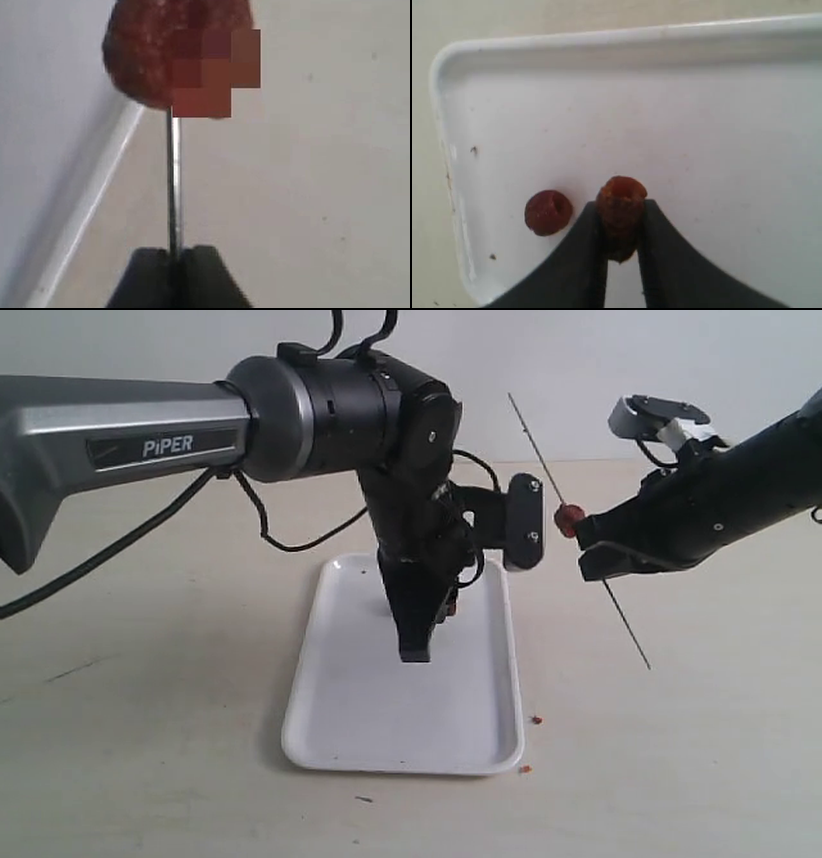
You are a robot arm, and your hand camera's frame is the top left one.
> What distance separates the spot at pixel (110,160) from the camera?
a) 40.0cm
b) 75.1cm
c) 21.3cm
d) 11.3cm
c
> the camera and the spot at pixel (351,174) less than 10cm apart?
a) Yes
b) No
b
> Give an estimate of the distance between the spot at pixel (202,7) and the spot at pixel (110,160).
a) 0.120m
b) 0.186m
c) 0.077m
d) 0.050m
a
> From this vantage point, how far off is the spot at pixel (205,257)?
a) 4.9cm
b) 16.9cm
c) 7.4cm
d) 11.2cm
d
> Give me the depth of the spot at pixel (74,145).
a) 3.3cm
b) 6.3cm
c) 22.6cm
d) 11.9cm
c
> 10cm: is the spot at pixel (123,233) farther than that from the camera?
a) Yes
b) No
a
